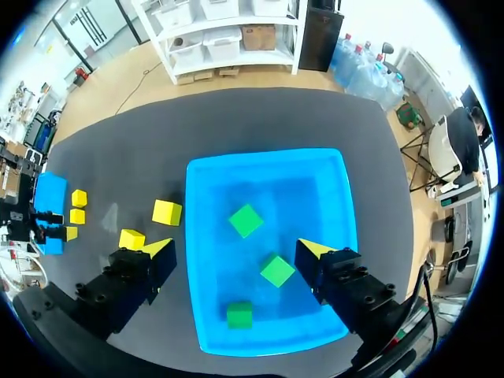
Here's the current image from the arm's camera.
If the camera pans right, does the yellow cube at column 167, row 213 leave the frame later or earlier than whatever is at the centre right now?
earlier
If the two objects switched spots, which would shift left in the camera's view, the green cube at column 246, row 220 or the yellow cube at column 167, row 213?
the green cube
